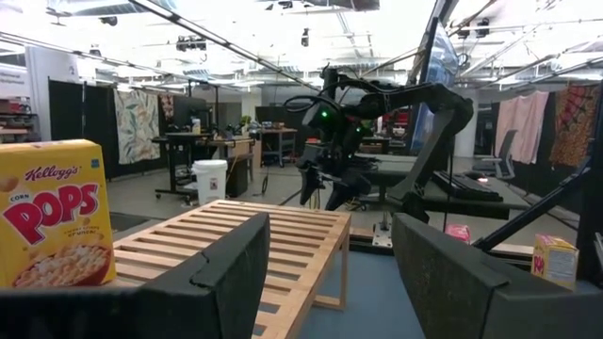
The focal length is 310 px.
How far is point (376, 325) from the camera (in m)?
0.482
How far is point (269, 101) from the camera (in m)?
5.695
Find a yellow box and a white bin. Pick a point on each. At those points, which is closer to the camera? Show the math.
Yellow box: at (556, 252), depth ≈ 49.4 cm
White bin: at (208, 169), depth ≈ 386.9 cm
Depths: 49.4 < 386.9
Closer to the camera: yellow box
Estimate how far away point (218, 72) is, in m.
5.429
